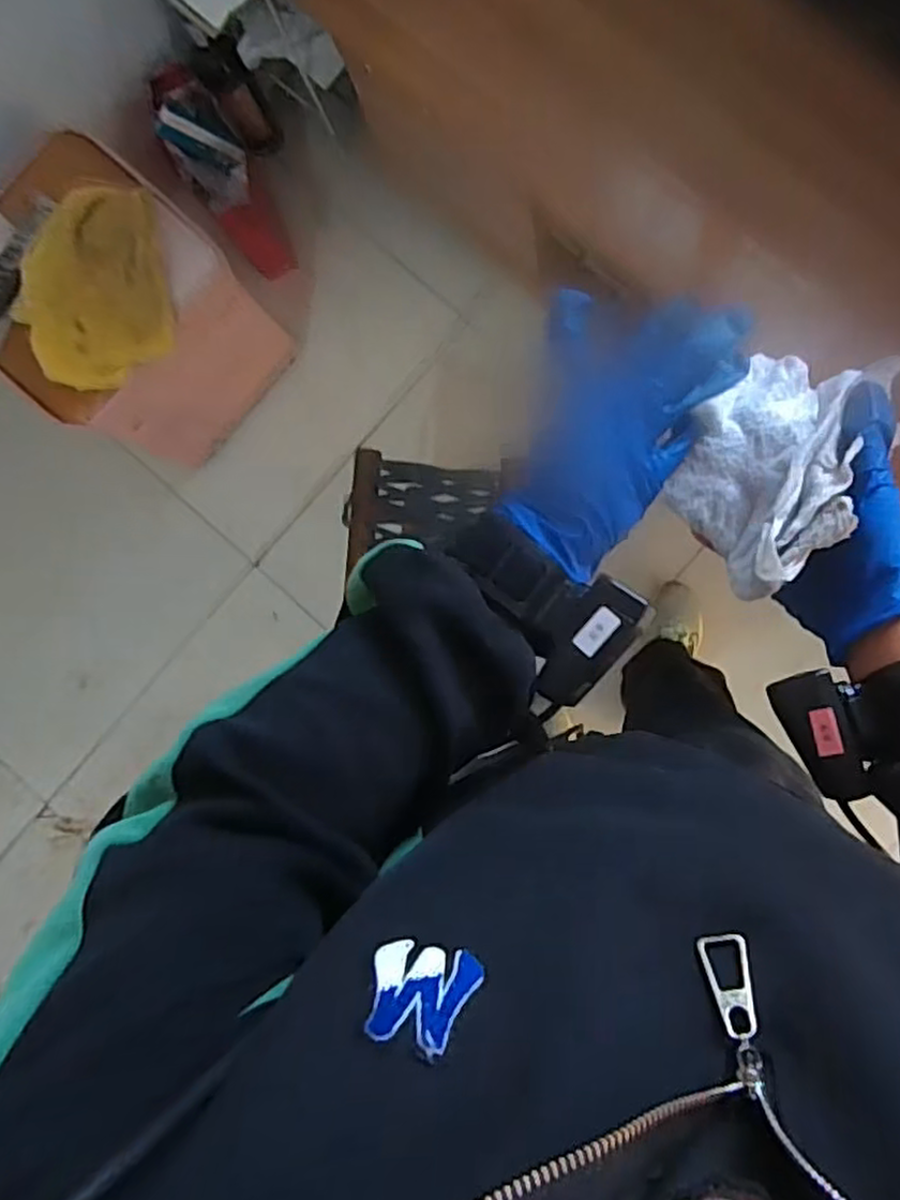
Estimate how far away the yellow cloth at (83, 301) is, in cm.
103.3
